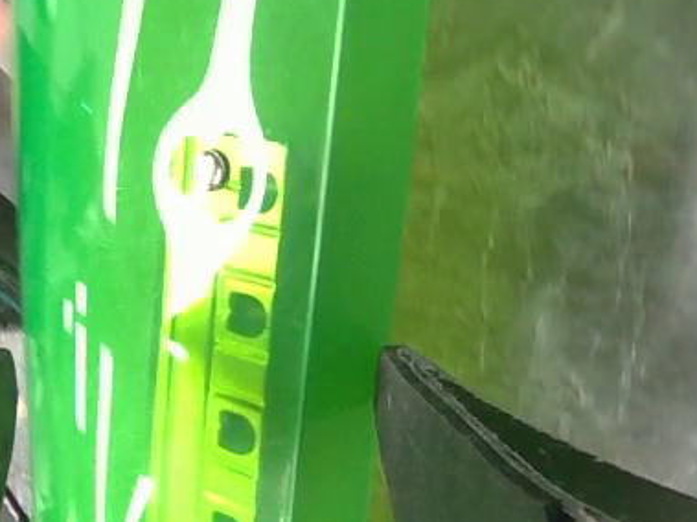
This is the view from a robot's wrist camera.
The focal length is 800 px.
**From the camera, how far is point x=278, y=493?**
5.9 in

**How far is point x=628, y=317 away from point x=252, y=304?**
3.7 in

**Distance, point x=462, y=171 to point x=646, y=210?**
1.8 in

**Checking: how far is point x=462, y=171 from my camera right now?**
8.5 in

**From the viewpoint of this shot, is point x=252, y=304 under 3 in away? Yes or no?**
No

